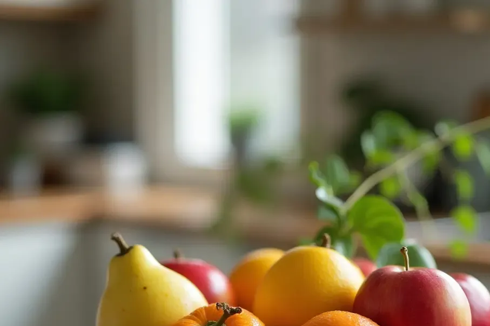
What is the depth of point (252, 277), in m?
1.12
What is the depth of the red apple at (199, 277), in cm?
109.7
